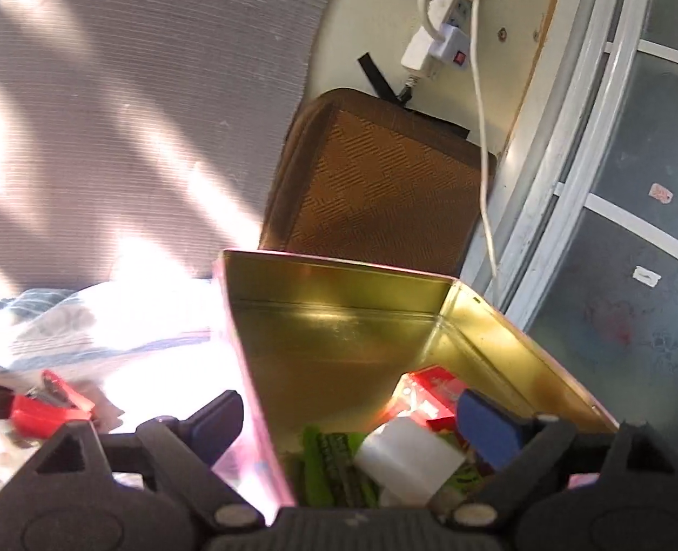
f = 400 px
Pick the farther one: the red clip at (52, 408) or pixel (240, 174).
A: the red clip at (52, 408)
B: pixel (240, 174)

B

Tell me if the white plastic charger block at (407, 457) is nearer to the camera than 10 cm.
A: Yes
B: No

B

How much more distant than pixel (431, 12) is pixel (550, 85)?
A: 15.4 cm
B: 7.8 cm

A

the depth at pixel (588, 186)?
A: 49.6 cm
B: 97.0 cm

A

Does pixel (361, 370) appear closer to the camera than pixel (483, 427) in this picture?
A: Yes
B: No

B

